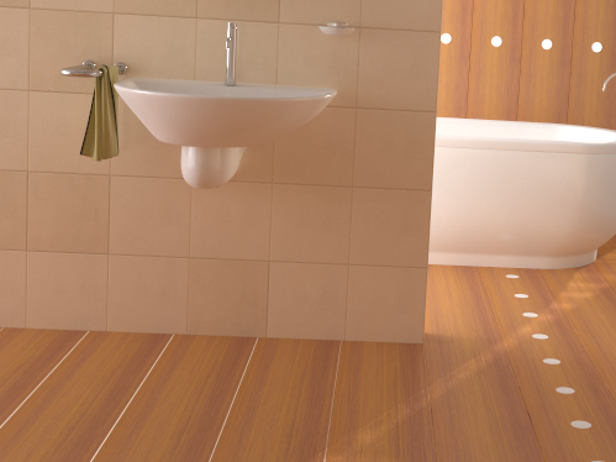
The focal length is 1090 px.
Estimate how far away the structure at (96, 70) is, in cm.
342.1
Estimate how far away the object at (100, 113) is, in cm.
343.6
